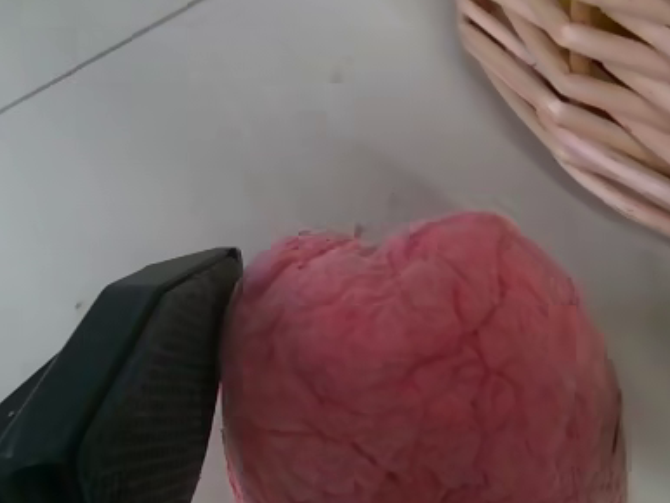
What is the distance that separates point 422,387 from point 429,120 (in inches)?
3.72

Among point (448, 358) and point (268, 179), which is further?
point (268, 179)

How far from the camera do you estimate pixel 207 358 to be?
8.9 centimetres

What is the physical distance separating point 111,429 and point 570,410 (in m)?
0.049

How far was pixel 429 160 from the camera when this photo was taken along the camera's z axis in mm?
152

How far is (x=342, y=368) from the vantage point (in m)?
0.077

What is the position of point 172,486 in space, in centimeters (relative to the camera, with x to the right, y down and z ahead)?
(-1.8, 2.6, 7.8)

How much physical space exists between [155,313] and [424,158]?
91 mm

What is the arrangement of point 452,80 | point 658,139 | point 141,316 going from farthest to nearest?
1. point 452,80
2. point 658,139
3. point 141,316

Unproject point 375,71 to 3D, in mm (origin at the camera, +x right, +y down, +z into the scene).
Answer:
(10, -44, 167)

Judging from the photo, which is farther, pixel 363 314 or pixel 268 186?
pixel 268 186

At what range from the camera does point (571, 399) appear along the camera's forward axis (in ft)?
0.256

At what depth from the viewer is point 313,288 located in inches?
3.29

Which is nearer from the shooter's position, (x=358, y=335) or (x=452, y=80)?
(x=358, y=335)

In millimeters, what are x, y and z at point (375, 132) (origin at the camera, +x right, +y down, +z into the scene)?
(10, -28, 160)

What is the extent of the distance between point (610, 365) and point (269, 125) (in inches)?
4.16

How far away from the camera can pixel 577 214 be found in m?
0.137

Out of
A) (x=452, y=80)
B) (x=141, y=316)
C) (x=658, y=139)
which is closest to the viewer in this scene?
(x=141, y=316)

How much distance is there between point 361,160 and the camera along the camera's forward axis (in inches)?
6.20

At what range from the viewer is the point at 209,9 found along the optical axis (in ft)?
0.633

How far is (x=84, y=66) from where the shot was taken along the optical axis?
7.67 inches

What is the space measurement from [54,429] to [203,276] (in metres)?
0.031
